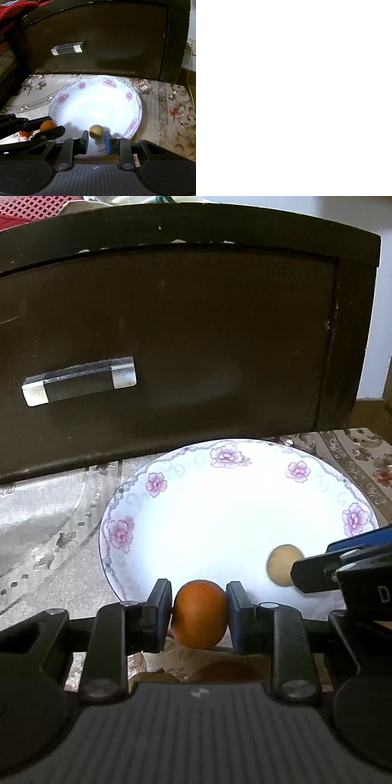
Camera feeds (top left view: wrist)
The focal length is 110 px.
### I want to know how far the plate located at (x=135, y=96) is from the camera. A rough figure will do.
19 centimetres

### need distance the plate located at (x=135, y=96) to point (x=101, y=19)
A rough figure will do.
17 centimetres

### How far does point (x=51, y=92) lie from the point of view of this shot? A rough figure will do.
30 centimetres

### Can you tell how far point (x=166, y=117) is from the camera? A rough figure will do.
18 centimetres

